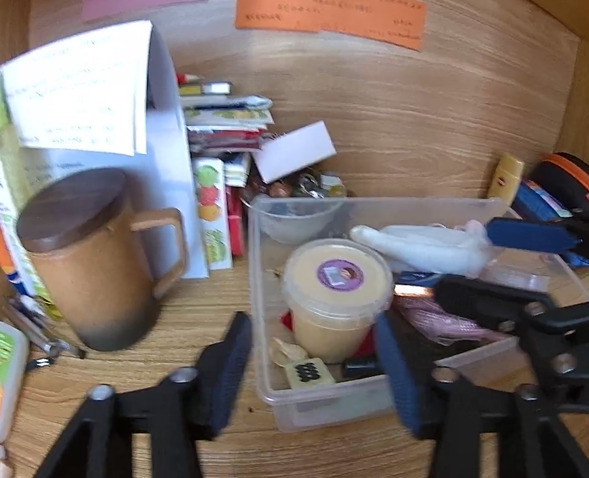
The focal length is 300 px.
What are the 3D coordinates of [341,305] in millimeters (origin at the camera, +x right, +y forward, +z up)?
(26, 159, -37)

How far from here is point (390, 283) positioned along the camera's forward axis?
173mm

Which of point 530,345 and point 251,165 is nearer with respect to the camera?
point 530,345

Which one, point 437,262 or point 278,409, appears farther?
point 437,262

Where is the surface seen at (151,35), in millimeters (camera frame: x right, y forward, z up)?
(-70, 104, 97)

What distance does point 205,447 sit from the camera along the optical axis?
143mm

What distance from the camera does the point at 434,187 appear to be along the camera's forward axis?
1.256 feet

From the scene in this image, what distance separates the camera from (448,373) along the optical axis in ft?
0.225

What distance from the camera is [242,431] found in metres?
0.155

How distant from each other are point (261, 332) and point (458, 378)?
93mm

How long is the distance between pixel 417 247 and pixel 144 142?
172 millimetres

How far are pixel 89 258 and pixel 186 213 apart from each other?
0.305 feet

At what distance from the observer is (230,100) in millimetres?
228

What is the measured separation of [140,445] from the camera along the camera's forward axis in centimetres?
13.6

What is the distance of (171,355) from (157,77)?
18.9 centimetres

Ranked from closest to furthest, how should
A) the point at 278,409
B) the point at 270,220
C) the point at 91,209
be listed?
the point at 278,409
the point at 91,209
the point at 270,220

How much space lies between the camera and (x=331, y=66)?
0.279 meters

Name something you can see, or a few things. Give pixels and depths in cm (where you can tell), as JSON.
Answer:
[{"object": "brown lidded mug", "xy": [95, 260], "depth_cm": 14.7}, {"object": "clear plastic bin", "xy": [268, 385]}, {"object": "white cloth", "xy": [427, 245], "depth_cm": 17.9}, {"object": "lidded yellow tub", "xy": [335, 279], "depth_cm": 17.5}]
